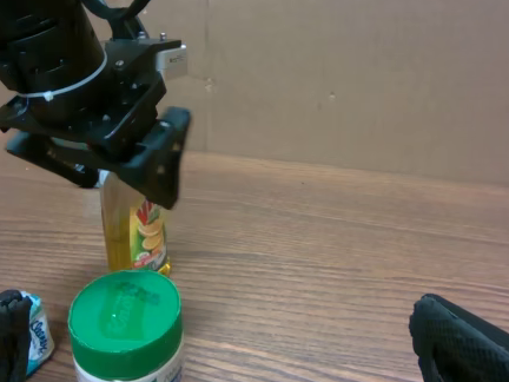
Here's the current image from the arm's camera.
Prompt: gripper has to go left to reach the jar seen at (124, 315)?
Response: Yes.

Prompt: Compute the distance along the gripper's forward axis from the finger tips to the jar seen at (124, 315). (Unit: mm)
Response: I'd say 91 mm.

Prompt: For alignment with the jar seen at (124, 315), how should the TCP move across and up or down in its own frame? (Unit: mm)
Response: Move the gripper 61 mm left and 93 mm down.

